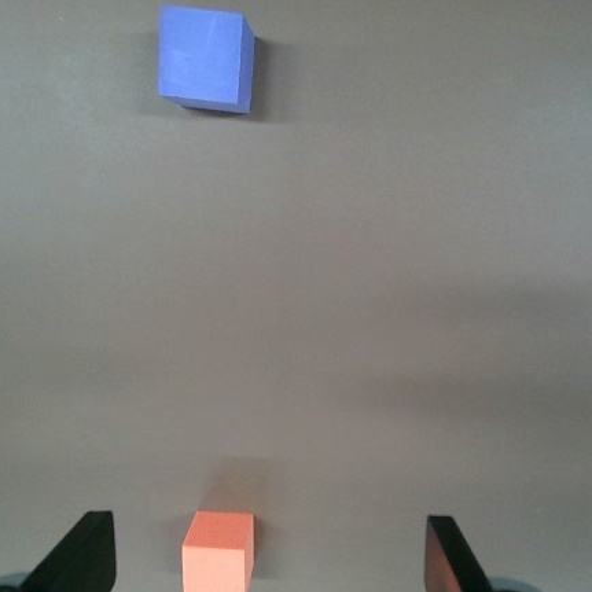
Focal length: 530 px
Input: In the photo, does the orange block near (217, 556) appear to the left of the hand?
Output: Yes.
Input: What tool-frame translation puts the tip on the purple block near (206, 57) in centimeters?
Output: 6.1 to the left, 23.2 up, 24.7 forward
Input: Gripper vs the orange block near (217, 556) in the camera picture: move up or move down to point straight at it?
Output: down
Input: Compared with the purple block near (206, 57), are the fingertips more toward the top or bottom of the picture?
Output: Bottom.
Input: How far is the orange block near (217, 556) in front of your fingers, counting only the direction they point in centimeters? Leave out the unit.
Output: 32.0
